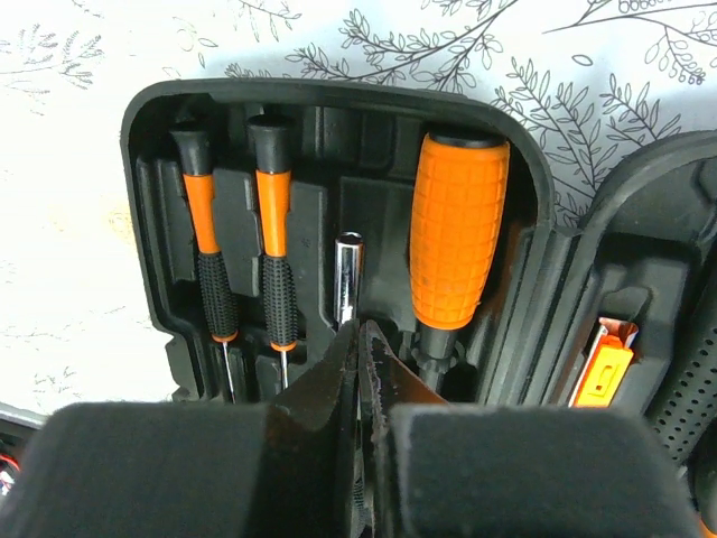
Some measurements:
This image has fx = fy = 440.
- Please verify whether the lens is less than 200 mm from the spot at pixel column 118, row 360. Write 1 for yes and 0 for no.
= 0
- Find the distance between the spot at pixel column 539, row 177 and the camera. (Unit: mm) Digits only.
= 116
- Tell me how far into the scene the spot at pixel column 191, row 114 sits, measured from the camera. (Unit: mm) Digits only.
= 150
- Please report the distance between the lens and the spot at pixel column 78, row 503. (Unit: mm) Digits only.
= 30
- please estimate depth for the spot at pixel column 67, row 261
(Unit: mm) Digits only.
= 242
